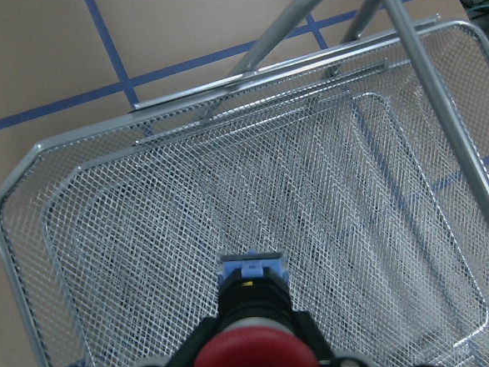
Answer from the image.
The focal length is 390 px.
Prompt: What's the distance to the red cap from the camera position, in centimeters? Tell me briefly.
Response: Depth: 12 centimetres.

